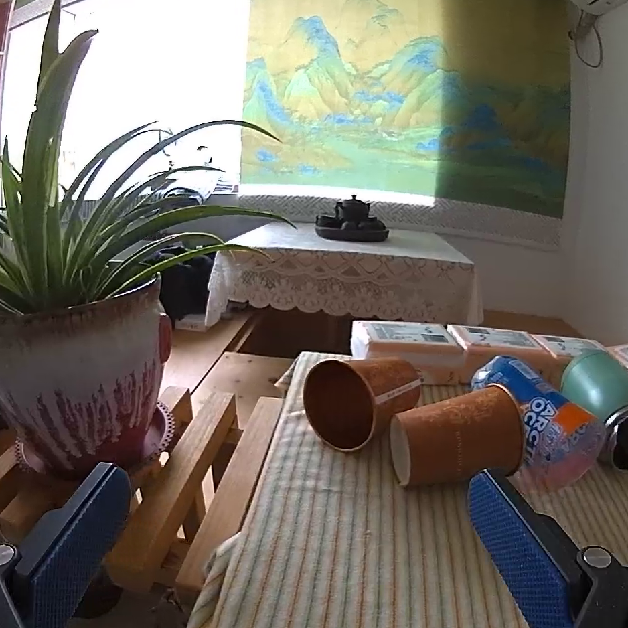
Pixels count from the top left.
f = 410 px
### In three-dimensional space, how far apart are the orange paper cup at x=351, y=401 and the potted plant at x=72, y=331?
220 mm

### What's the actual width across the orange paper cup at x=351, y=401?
97 mm

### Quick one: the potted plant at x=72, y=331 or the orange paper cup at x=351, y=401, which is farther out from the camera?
The orange paper cup

